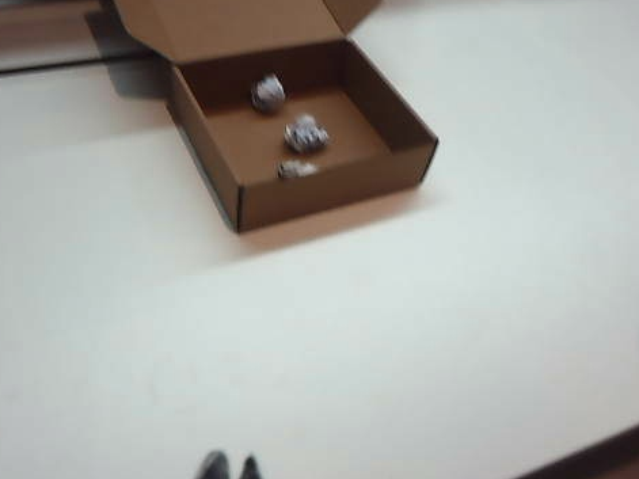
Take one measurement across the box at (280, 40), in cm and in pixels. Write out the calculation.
Physical size ≈ 24.9 cm
Endpoints: (171, 84), (379, 1)
Size in pixels = √((379 - 171)² + (84 - 1)²) = 224 px
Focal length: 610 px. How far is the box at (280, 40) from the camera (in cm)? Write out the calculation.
Depth = focal length × physical size / size in pixels = 610 × 24.9 / 224 = 67.8 cm
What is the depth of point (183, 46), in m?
0.638
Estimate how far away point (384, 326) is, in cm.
51.4
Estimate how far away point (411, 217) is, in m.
0.601
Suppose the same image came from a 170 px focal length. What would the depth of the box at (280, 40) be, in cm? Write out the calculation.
Depth = focal length × physical size / size in pixels = 170 × 24.9 / 224 = 18.9 cm
